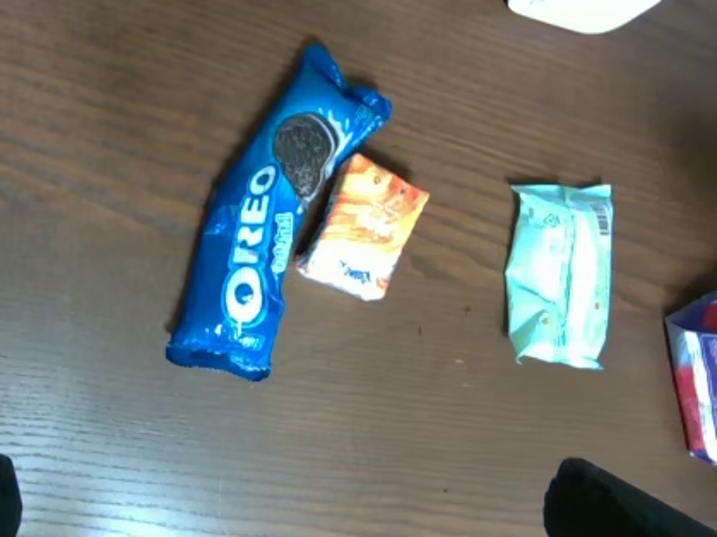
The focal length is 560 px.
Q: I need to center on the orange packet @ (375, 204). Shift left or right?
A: right
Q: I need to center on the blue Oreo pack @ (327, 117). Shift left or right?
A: right
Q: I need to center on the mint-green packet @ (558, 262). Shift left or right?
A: right
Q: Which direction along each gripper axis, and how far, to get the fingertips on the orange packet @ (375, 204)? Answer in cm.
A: right by 5.4 centimeters, then down by 2.1 centimeters, then forward by 23.3 centimeters
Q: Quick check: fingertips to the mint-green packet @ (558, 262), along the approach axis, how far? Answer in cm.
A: approx. 26.1 centimeters
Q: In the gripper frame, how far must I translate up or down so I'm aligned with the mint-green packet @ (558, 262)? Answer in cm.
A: down by 6.9 centimeters
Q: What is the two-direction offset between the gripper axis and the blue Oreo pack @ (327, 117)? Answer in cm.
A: right by 2.6 centimeters, then up by 2.5 centimeters
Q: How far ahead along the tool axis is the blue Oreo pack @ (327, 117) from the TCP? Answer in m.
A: approx. 0.243 meters
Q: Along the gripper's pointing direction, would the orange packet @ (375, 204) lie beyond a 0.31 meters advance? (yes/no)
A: no
